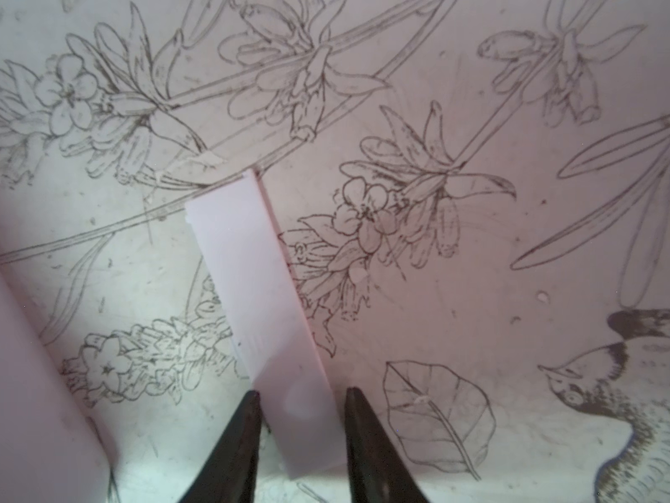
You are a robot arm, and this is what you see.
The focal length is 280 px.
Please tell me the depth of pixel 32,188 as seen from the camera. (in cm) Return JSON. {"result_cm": 8.3}
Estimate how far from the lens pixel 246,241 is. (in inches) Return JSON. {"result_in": 3.6}
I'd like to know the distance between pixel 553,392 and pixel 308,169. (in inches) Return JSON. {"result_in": 4.2}
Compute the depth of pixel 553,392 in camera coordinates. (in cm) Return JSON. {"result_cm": 10.5}
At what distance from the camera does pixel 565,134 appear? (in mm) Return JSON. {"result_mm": 96}
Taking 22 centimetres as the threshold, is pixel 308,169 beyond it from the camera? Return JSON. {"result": false}
